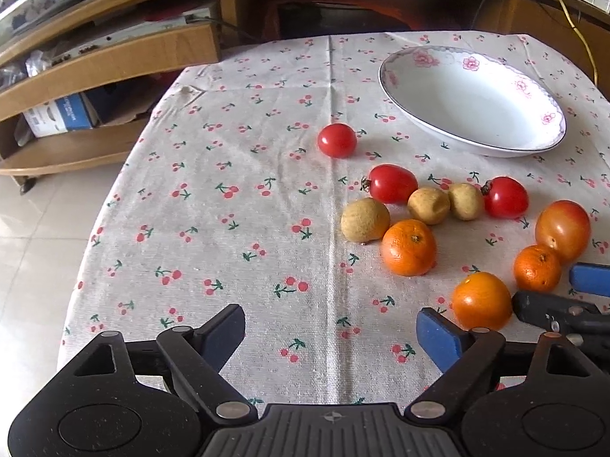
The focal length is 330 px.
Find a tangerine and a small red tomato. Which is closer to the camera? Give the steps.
Tangerine: at (408, 250), depth ≈ 17.7 cm
Small red tomato: at (337, 140), depth ≈ 23.7 cm
Compare the depths: 17.7 < 23.7
Closer to the camera: tangerine
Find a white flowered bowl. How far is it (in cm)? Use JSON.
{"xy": [462, 96], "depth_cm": 29.8}
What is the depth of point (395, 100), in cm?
24.0
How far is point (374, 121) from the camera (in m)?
0.281
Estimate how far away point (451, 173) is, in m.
0.243
